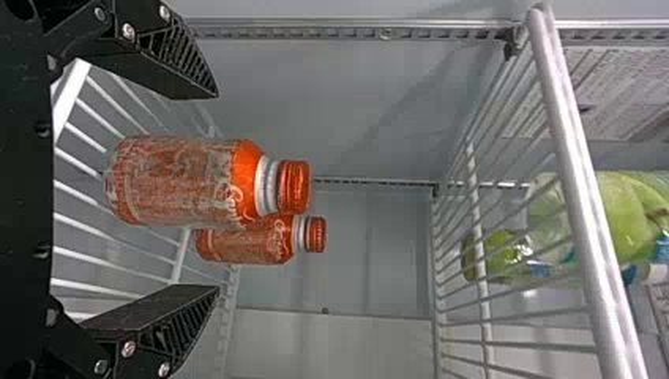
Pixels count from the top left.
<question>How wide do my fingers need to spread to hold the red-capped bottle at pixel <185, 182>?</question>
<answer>roughly 58 mm</answer>
